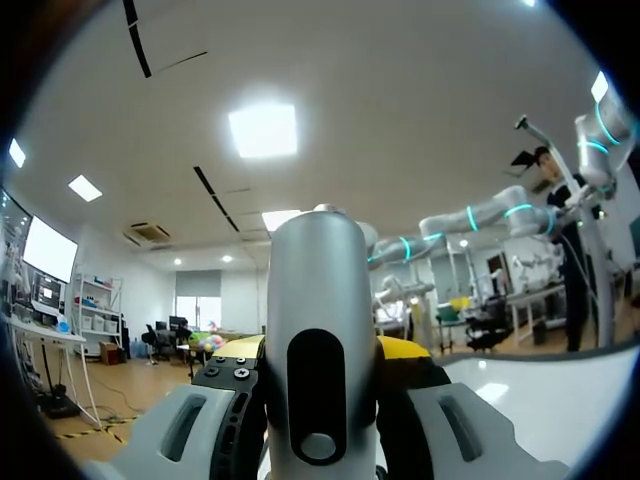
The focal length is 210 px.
the probe at (319, 299) distance from viewpoint: 0.08 metres
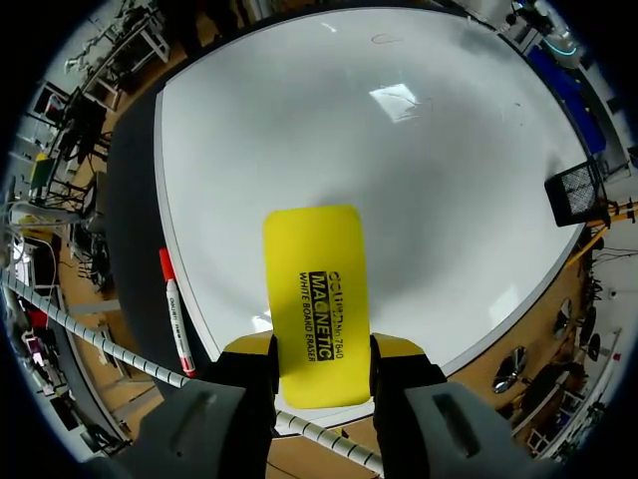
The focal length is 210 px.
the eraser at (318, 298) distance from viewpoint: 0.10 metres
